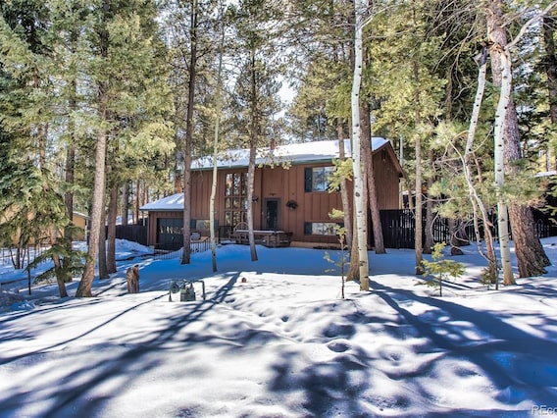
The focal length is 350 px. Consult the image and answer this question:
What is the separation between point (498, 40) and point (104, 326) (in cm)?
778

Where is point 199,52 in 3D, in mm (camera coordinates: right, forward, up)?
(-3082, 13685, 6112)

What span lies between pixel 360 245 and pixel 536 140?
541 inches

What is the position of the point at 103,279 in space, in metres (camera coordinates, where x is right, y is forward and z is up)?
(-6.01, 12.06, -2.41)

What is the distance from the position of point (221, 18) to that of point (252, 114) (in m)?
3.62

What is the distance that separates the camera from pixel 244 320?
4.84m

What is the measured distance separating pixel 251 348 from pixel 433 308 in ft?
8.83

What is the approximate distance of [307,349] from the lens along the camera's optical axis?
3355 mm

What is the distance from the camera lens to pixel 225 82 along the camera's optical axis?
13989 millimetres

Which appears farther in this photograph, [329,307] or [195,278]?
[195,278]

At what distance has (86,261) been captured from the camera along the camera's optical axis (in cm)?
889

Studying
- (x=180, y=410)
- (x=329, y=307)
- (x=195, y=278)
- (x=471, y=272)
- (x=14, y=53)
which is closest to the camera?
(x=180, y=410)

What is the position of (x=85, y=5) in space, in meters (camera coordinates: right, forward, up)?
(-4.51, 8.21, 4.76)

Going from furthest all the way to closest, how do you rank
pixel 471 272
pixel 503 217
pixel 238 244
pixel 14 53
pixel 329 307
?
pixel 238 244 → pixel 471 272 → pixel 14 53 → pixel 503 217 → pixel 329 307

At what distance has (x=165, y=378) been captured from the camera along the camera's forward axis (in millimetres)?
2656

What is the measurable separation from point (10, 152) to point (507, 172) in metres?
10.8

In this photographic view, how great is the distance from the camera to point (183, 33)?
44.1 ft

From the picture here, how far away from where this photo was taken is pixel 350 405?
7.45ft

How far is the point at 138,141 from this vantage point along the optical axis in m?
8.80

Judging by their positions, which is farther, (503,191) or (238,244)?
(238,244)

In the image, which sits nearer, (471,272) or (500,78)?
(500,78)

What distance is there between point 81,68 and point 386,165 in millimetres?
15427

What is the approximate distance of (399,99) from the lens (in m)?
8.33
